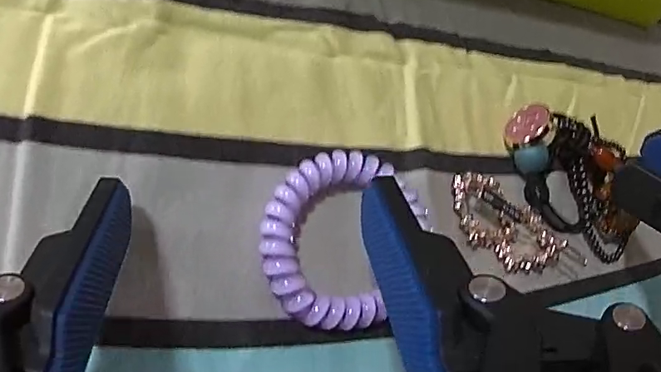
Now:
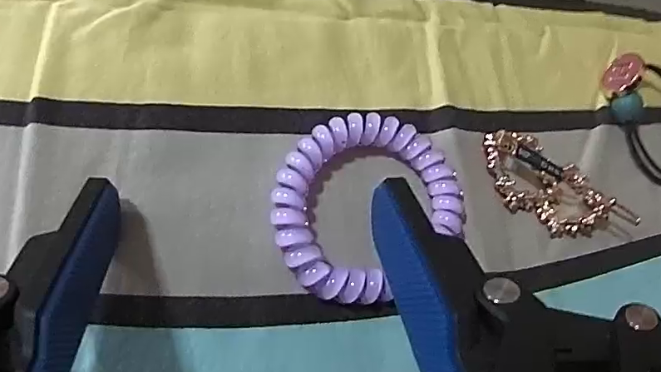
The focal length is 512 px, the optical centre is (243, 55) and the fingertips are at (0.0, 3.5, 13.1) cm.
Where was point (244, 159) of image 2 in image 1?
[234, 189]
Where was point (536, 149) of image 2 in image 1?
[498, 192]
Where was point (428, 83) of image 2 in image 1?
[405, 125]
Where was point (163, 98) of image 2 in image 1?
[157, 124]
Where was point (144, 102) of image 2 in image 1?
[139, 127]
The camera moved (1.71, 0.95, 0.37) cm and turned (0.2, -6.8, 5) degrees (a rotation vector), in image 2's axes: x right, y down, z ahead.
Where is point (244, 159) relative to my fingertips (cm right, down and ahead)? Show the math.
In image 1: (234, 189)
Lens distortion: small
Without the rotation = (234, 189) rotated by (-0.2, 6.8, -5) degrees = (307, 189)
Shift in x = 307 - 244 = 63 px
Pixels from centre = 307 - 243 = 64 px
Depth = (focal length × move right - pixels from centre × move ahead) / shift = (512 × 1.71 - 64 × 0.37) / 63 = (875.52 - 23.68) / 63 = 851.84 / 63 = 13.5 cm
Right of the camera = (x - centre x) × depth / focal length = (244 - 243) × 13.5 / 512 = 0.0 cm
Down from the camera = (y - centre y) × depth / focal length = (159 - 55) × 13.5 / 512 = 2.7 cm
Offset = (right, down, depth) - fingertips = (0.0, 2.7, 13.5) - (0.0, 3.5, 13.1) = (0.0, -0.8, 0.4) cm
If I closed now, would that point be between the fingertips? maybe
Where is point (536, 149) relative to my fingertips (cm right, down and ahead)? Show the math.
In image 1: (498, 192)
Lens distortion: noticeable, but triangulation still works here
Without the rotation = (498, 192) rotated by (-0.2, 6.8, -5) degrees = (592, 177)
Shift in x = 592 - 536 = 56 px
Pixels from centre = 592 - 243 = 349 px
Depth = (focal length × move right - pixels from centre × move ahead) / shift = (512 × 1.71 - 349 × 0.37) / 56 = (875.52 - 129.13) / 56 = 746.39 / 56 = 13.3 cm
Right of the camera ≈ 8.8 cm
Down from the camera ≈ 2.8 cm
Offset = (right, down, depth) - fingertips = (8.8, 2.8, 13.3) - (0.0, 3.5, 13.1) = (8.8, -0.7, 0.2) cm
If I closed now, would that point be between the fingertips? no
